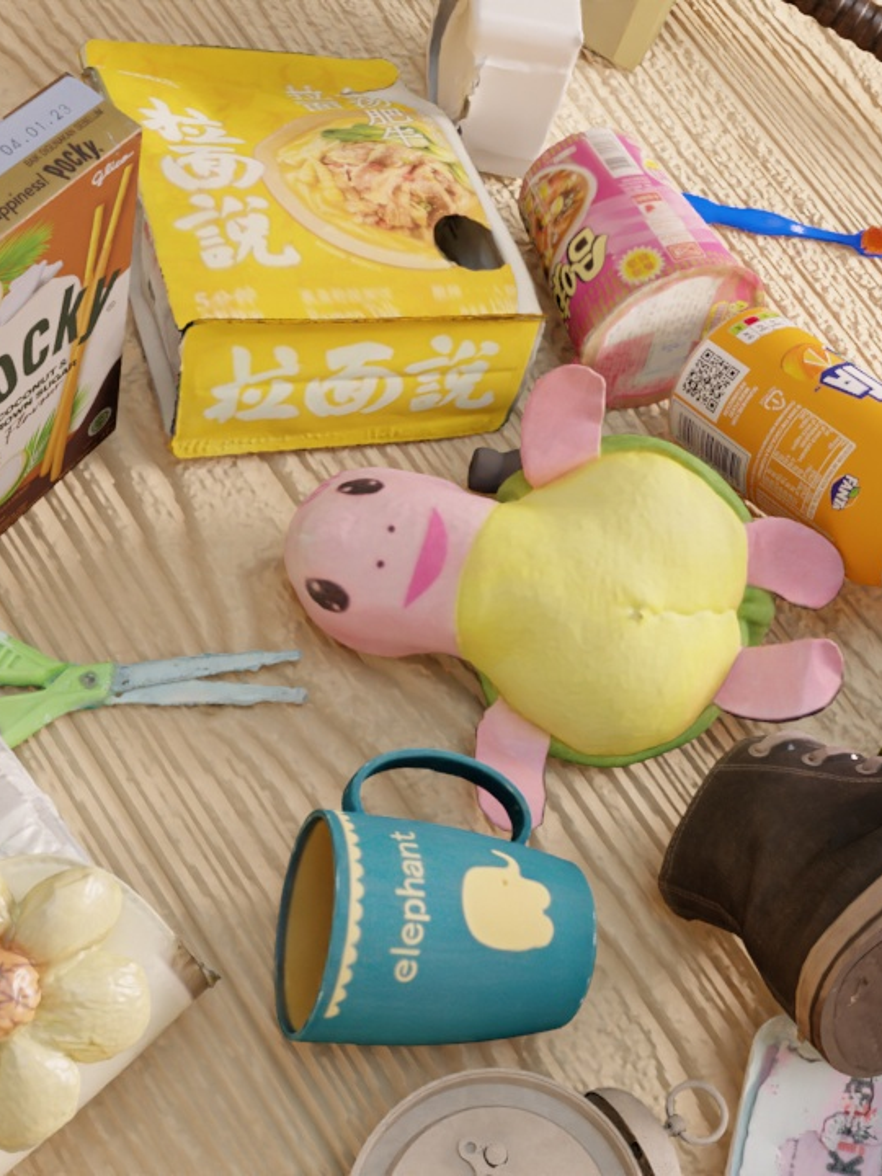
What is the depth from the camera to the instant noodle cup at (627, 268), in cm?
72.6
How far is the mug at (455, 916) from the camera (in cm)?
55.8
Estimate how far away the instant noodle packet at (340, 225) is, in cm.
69.1
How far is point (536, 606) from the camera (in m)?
0.58
